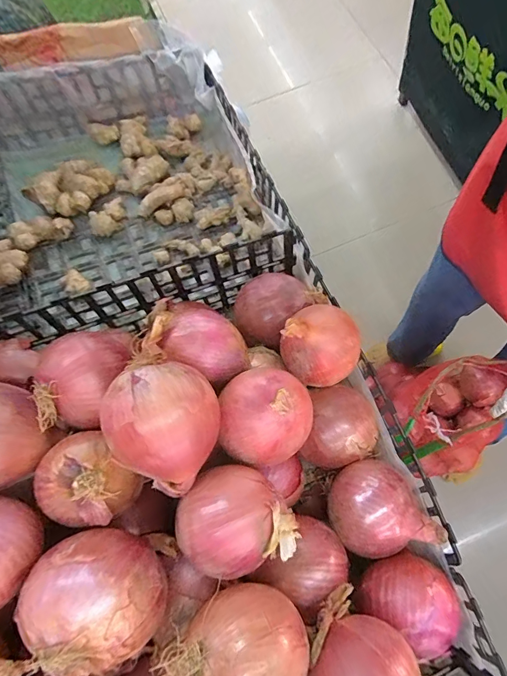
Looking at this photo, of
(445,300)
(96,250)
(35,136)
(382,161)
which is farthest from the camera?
(382,161)

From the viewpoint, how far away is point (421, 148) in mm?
1425

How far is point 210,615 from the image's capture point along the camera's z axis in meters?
0.264

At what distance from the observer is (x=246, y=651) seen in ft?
0.779

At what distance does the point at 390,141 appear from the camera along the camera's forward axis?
149.1 centimetres

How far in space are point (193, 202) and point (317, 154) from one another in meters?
1.145

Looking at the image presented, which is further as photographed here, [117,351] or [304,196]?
[304,196]

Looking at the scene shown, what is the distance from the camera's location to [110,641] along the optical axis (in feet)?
0.818

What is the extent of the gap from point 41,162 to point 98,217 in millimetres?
154

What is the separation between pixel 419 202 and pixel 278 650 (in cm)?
144.5

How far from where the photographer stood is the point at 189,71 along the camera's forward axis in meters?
0.610

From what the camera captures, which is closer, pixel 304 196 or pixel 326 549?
pixel 326 549

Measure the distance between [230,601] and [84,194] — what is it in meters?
0.522

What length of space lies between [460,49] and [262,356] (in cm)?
123.4

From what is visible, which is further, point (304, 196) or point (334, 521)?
point (304, 196)

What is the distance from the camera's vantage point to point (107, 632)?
0.815 feet

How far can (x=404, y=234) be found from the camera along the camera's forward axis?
140.3 cm

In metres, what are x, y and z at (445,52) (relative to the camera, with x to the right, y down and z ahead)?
(0.600, -0.869, 1.171)

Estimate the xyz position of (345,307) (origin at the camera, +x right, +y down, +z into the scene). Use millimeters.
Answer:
(374, -115, 1482)

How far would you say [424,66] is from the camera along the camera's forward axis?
4.337ft

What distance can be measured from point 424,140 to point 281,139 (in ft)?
1.807

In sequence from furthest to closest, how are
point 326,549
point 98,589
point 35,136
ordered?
point 35,136 > point 326,549 > point 98,589

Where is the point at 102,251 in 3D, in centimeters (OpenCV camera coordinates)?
(-19.5, -11.3, 57.1)
